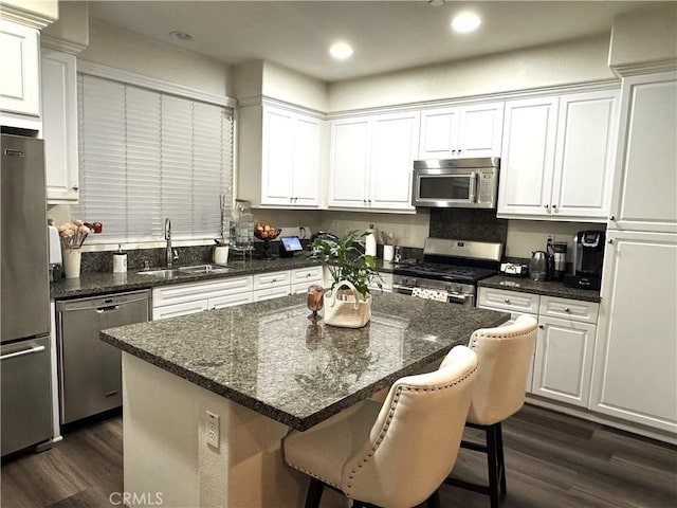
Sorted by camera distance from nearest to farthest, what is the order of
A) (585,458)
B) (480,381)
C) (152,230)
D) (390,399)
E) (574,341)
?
(390,399) → (480,381) → (585,458) → (574,341) → (152,230)

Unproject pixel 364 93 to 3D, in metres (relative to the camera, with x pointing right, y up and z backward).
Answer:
(0.25, 1.56, -4.45)

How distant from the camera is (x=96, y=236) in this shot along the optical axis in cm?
345

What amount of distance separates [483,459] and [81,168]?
3.35 metres

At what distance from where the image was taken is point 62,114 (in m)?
2.89

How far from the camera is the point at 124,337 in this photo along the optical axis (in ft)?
5.97

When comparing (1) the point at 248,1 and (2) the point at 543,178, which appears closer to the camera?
(1) the point at 248,1

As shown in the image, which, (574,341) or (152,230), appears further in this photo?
(152,230)

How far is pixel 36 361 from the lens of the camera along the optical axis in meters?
2.52

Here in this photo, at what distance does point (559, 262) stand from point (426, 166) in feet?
4.45

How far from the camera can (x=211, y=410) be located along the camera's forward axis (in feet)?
4.97

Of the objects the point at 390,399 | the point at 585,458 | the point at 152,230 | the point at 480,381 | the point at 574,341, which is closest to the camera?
the point at 390,399

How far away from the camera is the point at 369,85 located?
14.5 ft

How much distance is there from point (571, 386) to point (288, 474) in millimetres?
2419

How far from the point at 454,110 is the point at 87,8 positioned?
2829 millimetres

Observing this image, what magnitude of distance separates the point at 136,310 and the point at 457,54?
3.14 meters

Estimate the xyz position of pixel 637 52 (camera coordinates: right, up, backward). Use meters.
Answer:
(1.84, 1.24, -2.82)

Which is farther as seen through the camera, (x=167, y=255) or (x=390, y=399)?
(x=167, y=255)

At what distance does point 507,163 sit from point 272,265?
7.09ft

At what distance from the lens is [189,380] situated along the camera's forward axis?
1.49 metres

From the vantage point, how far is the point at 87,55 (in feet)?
10.8

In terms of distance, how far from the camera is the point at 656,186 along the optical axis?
2838mm

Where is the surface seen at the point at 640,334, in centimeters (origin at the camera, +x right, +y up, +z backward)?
(196, -52, -296)
